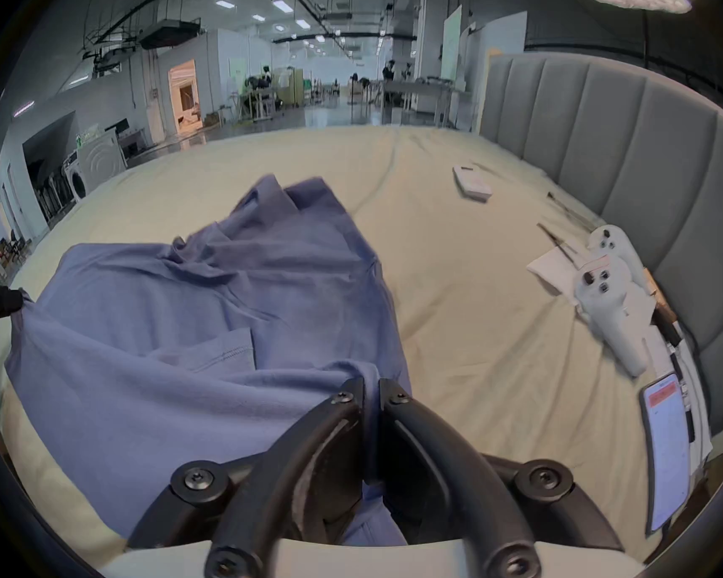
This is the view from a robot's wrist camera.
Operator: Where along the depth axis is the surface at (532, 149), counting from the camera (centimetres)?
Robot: About 45.7cm.
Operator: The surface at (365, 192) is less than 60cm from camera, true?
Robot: yes
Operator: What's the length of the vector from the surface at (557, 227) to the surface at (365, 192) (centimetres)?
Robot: Around 30.5cm, point to point.
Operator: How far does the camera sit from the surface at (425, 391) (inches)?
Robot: The surface at (425, 391) sits about 5.5in away.
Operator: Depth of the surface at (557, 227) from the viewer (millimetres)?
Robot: Roughly 278mm from the viewpoint.
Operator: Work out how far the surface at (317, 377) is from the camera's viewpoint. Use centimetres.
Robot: 12.5cm, roughly.
